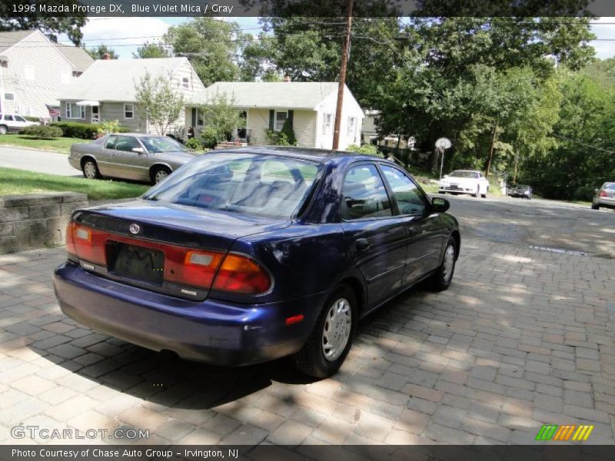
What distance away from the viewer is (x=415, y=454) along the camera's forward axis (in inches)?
107

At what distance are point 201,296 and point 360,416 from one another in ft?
4.19

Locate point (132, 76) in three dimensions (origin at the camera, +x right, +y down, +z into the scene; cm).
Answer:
(-1470, -1296, 4056)

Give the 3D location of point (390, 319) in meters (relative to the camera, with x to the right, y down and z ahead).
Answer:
(0.85, 0.91, 4.95)

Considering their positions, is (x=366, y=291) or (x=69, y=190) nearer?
(x=366, y=291)

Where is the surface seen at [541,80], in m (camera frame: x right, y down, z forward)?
(19.01, -12.20, 39.19)

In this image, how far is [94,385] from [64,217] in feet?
13.1

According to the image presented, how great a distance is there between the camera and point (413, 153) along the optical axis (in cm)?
4506

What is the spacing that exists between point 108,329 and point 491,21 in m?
39.1

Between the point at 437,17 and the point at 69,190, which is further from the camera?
the point at 437,17

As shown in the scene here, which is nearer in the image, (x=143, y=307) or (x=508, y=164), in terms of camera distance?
(x=143, y=307)

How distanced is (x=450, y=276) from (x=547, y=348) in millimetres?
1890

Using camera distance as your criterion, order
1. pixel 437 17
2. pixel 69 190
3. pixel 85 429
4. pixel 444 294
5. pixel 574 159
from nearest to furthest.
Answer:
pixel 85 429, pixel 444 294, pixel 69 190, pixel 437 17, pixel 574 159

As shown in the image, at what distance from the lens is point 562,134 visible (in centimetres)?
5712

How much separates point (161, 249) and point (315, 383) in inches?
58.0

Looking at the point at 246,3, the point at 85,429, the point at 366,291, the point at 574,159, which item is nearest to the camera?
the point at 85,429

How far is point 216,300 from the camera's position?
280cm

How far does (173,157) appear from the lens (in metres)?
12.7

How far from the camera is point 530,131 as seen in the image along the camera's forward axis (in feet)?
145

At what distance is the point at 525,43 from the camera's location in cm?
3622

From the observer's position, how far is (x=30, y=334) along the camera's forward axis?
3891 mm

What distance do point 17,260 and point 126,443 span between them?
4.08 metres

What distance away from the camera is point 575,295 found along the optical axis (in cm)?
637
